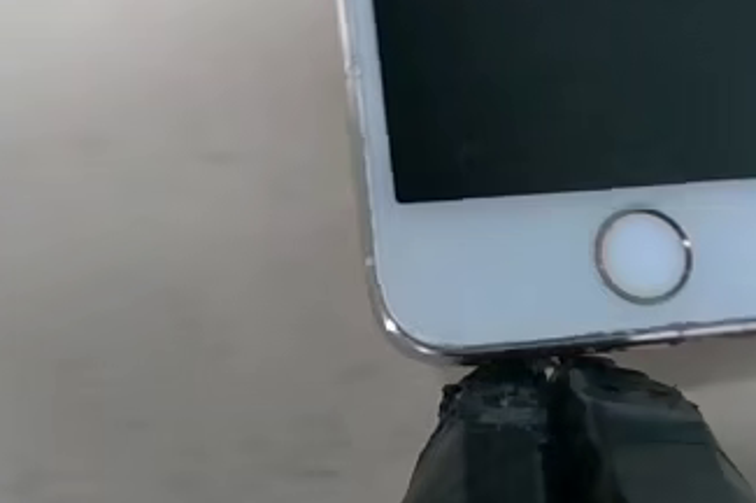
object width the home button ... 0.011 metres
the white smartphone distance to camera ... 0.102 metres
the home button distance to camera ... 0.101 metres
